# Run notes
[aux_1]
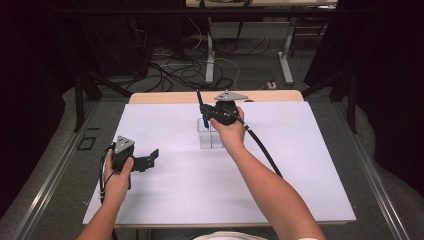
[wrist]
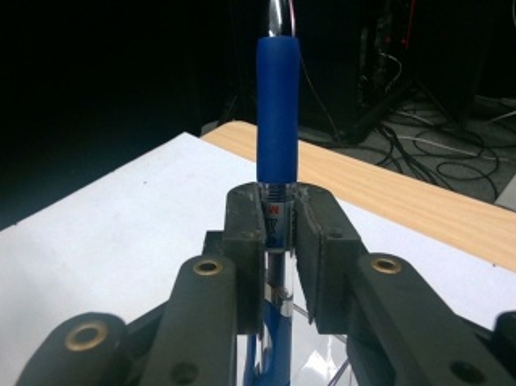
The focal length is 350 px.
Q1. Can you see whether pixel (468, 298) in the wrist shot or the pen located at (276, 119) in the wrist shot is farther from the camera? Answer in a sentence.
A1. Out of pixel (468, 298) in the wrist shot and the pen located at (276, 119) in the wrist shot, the one further from the camera is pixel (468, 298) in the wrist shot.

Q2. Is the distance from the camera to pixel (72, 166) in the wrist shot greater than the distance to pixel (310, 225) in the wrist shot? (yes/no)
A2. yes

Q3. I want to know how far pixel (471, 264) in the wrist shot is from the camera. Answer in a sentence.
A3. From the lens, pixel (471, 264) in the wrist shot is about 27.6 centimeters away.

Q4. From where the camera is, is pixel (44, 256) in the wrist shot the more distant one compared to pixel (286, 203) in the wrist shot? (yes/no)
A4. yes

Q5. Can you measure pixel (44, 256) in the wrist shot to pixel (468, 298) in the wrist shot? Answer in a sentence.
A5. The distance of pixel (44, 256) in the wrist shot from pixel (468, 298) in the wrist shot is about 37.2 centimeters.

